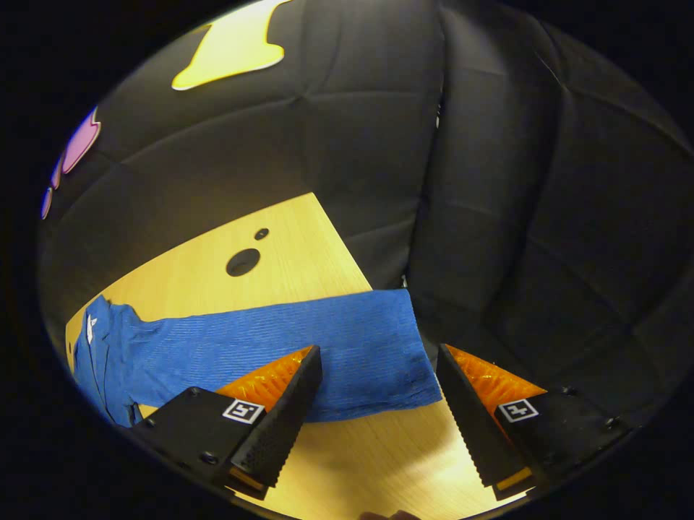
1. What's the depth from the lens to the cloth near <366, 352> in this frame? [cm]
The depth is 15.8 cm.
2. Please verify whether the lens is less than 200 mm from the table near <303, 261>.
No.
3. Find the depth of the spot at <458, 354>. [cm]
Approximately 11.4 cm.
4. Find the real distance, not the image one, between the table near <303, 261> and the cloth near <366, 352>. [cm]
Looks like 15.4 cm.
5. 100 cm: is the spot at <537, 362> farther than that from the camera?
No.
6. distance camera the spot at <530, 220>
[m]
It's roughly 0.327 m from the lens.
